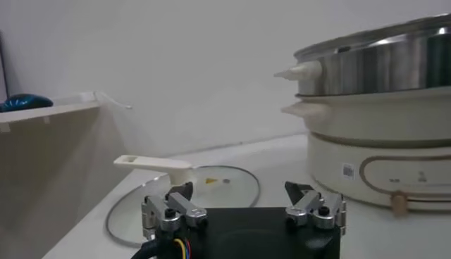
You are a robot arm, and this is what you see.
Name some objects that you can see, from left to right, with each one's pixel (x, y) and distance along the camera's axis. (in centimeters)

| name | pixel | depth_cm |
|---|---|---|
| blue computer mouse | [25, 101] | 52.1 |
| white shelf | [85, 100] | 71.3 |
| glass pot lid | [214, 186] | 44.0 |
| white electric steamer pot | [375, 105] | 27.3 |

